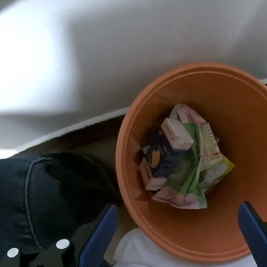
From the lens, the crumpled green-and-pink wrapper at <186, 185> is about 11.0 inches away.
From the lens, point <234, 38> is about 7.8 inches away.
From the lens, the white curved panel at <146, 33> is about 6.7 inches away.
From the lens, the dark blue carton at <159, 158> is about 11.3 inches away.
